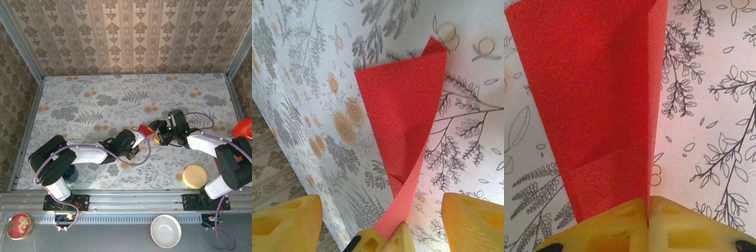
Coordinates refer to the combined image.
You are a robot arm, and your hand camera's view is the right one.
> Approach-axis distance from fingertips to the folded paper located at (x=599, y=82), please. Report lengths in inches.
It's 2.1 inches.
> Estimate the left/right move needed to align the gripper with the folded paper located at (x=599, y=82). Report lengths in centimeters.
Estimate: 2.3 centimeters left.
